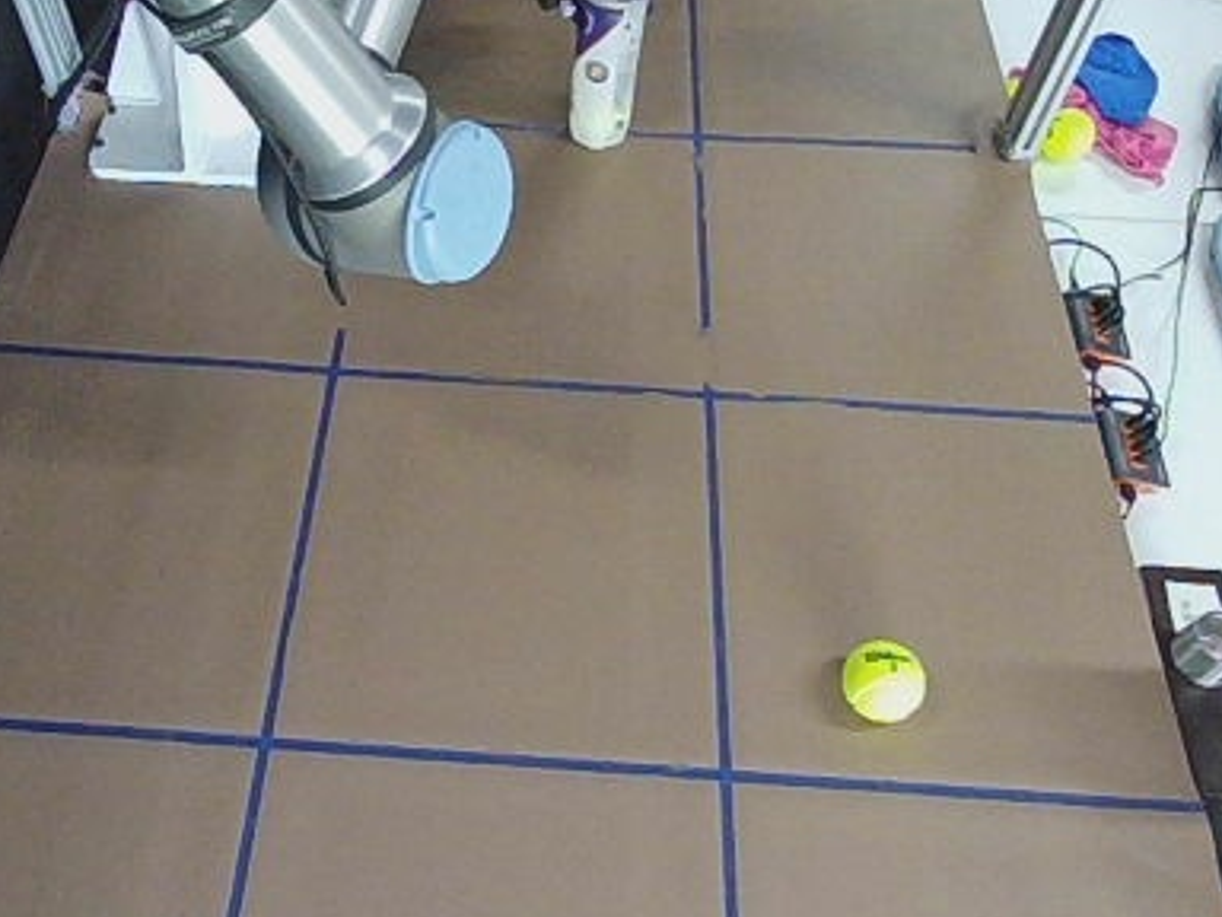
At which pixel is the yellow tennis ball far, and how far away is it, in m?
(883, 679), 0.999 m
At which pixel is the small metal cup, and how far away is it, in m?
(1207, 647), 1.080 m
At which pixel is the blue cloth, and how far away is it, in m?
(1115, 71), 1.666 m
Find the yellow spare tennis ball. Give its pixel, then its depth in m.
(1067, 138), 1.551 m
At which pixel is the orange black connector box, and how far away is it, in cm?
(1096, 313), 138.0 cm
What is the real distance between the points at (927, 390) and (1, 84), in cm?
117.0
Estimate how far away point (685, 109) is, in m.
1.497
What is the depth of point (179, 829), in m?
0.981
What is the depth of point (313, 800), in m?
0.993
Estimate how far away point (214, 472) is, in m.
1.179
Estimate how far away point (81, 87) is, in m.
1.438
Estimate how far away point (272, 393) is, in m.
1.233
